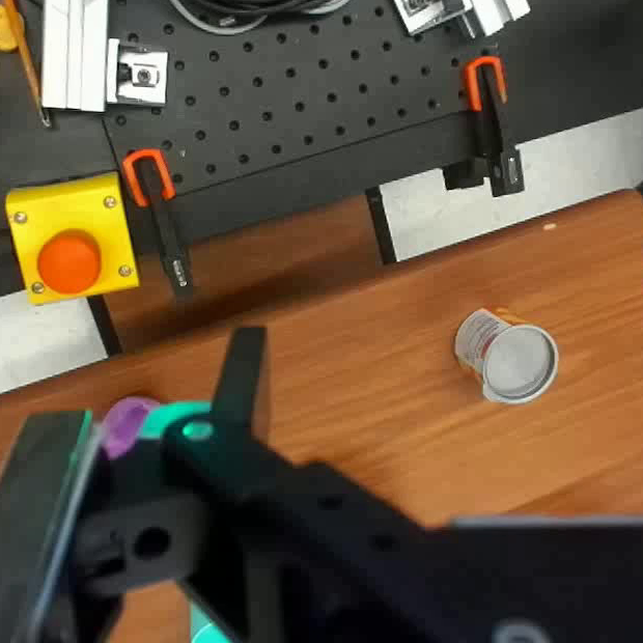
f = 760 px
Question: What would a ruler say the can seen at (x=509, y=357) is, lengthwise in cm?
Answer: Around 8.6 centimetres

Question: Across, is the can seen at (x=509, y=357) bigger than 4.8 centimetres? Yes or no?
Answer: Yes

Question: What distance separates the can seen at (x=509, y=357) from the camera in cm?
Answer: Around 56.4 centimetres

